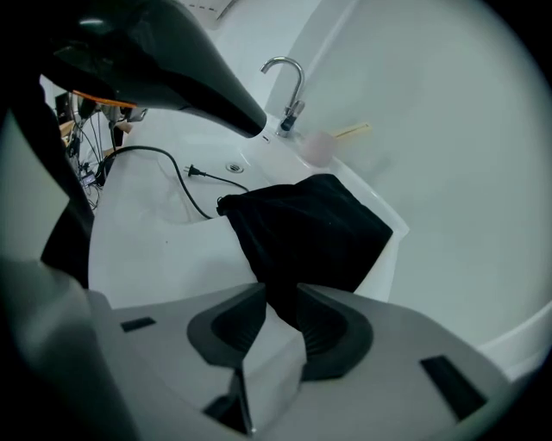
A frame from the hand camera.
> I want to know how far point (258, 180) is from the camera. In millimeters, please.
~436 mm
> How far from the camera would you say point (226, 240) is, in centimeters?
~13.3 cm
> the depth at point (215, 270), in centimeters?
~11.0 cm
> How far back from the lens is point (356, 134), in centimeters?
~27.9 cm
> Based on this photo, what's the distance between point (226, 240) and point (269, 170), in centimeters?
~34.7 cm
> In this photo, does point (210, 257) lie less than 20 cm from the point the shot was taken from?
yes
